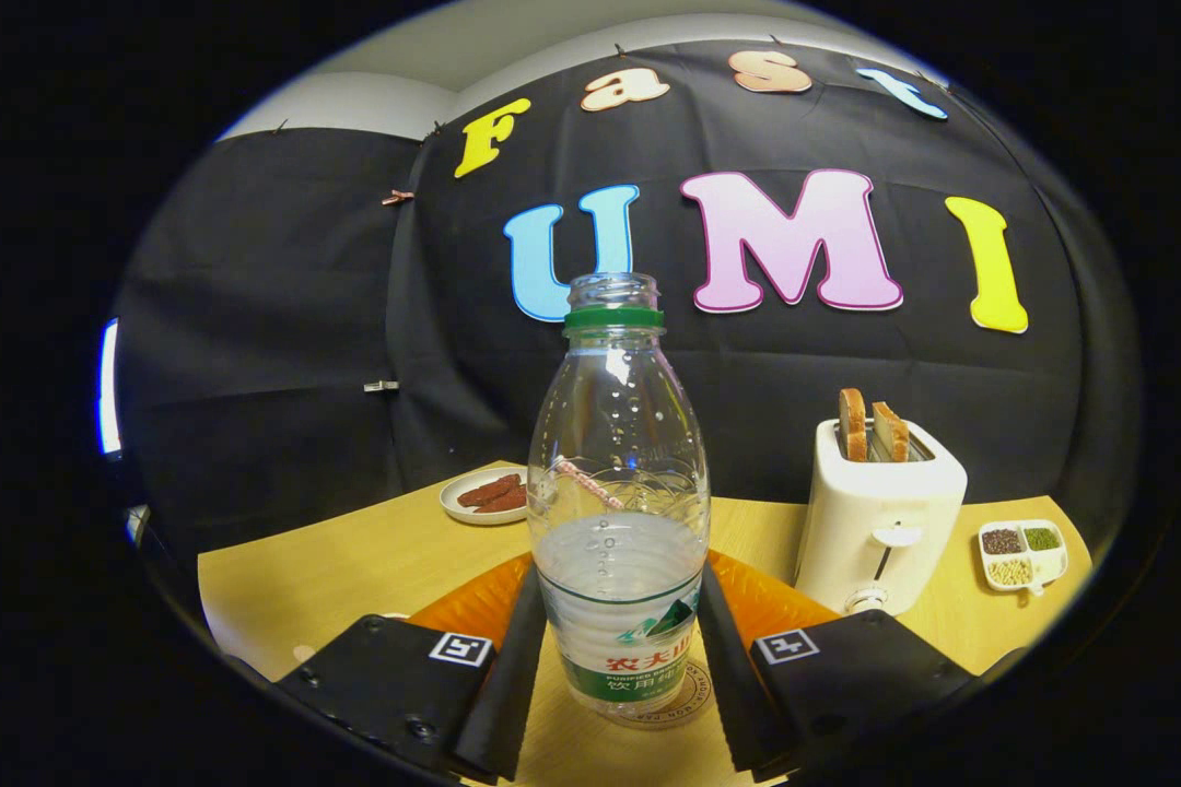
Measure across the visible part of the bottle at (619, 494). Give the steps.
True size ≈ 5.5 cm
Endpoints: (528, 494), (709, 494)
Size in pixels = 709 - 528 = 181 px
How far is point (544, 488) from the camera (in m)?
0.10
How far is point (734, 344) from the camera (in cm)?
55.0
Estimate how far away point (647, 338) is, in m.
0.11
